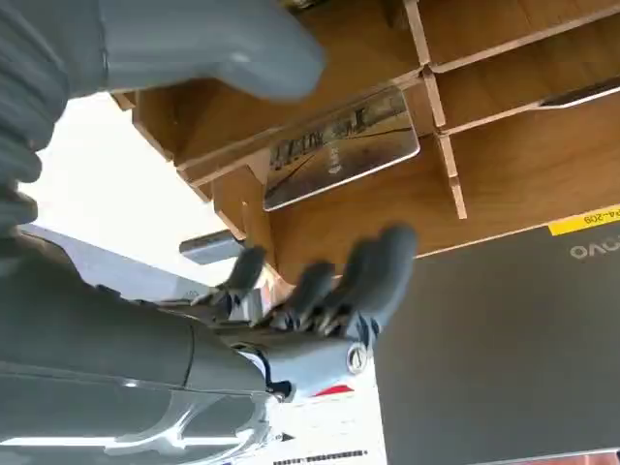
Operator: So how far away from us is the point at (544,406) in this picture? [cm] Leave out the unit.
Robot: 23.8
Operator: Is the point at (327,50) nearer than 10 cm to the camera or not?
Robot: no
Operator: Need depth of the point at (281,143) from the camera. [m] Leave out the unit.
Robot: 0.164
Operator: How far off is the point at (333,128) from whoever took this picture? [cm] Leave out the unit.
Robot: 15.6
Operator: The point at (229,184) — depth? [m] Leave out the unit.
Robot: 0.208
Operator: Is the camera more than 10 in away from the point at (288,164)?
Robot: no
